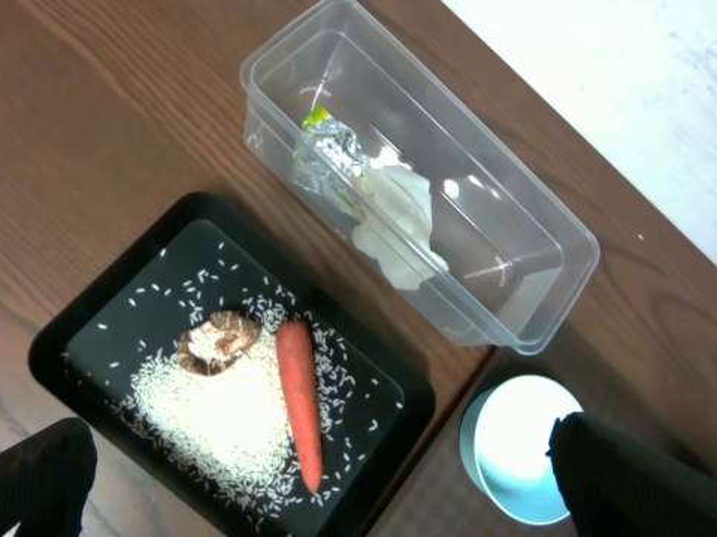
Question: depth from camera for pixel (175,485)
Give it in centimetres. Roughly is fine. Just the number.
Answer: 36

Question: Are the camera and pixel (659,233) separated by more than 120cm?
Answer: no

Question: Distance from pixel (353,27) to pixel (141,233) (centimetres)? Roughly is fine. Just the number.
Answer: 25

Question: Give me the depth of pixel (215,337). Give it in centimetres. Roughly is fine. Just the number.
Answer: 37

